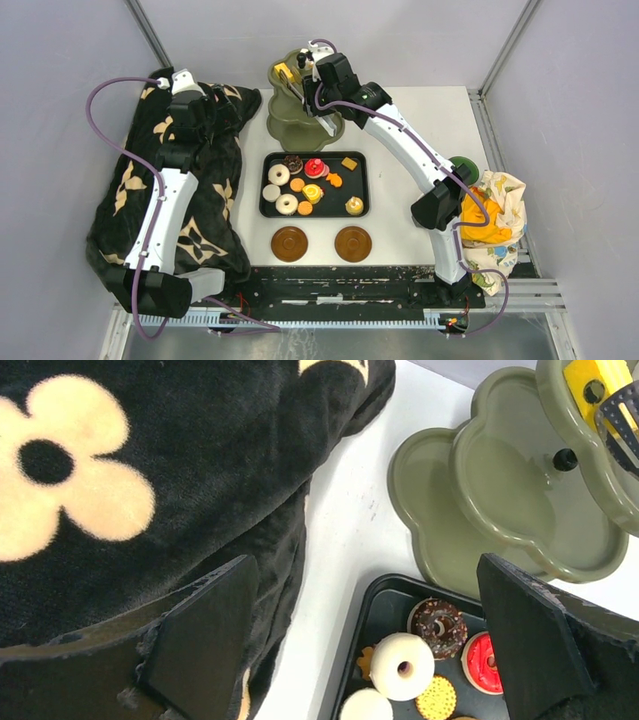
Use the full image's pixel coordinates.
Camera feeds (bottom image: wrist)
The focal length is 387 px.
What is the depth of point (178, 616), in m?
0.086
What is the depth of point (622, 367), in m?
0.281
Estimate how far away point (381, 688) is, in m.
0.392
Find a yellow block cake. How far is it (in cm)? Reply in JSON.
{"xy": [596, 372], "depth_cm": 27.9}
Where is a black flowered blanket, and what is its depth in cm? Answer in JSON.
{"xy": [123, 431], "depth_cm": 22.3}
